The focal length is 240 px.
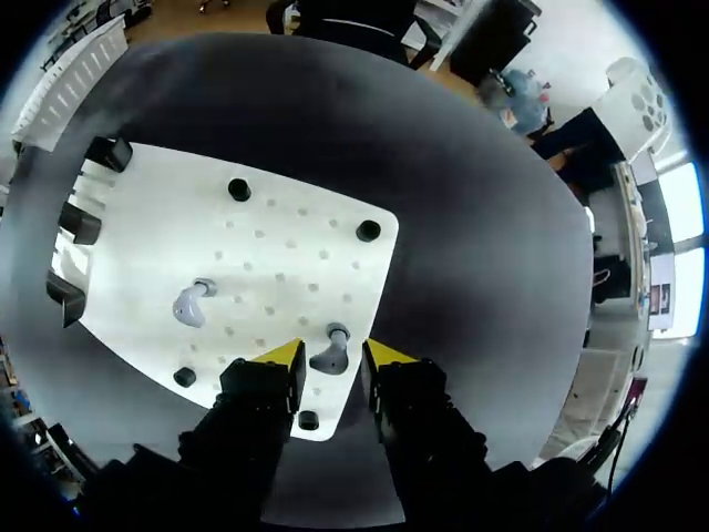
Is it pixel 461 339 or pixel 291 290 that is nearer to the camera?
pixel 291 290

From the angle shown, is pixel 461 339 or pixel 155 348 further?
pixel 461 339

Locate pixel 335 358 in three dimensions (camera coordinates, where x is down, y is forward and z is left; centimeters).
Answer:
(4.4, 9.7, 0.3)

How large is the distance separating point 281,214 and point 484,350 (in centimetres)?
18.3

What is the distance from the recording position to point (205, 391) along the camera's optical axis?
0.112 m

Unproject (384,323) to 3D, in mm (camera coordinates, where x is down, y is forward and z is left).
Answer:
(41, 143, -27)

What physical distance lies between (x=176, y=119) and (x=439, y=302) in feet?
0.836

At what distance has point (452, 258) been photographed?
0.158m

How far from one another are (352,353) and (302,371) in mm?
43

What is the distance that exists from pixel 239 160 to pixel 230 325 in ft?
0.354

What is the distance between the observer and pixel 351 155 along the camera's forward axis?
0.154m

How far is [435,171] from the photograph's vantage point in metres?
0.165

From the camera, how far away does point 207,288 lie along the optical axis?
0.113 metres

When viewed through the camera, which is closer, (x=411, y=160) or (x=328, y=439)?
(x=328, y=439)

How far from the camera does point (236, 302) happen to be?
124mm

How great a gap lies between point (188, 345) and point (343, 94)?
0.218 m

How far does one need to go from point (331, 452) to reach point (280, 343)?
0.309 feet

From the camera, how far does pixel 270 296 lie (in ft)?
0.419

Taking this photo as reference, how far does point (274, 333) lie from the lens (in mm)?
126

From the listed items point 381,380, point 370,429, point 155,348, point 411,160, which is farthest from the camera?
point 411,160

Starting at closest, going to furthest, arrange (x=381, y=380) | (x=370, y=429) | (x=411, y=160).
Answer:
(x=381, y=380), (x=370, y=429), (x=411, y=160)

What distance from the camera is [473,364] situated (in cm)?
15.1

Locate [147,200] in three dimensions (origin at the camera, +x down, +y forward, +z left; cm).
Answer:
(-4.1, 11.9, 13.5)
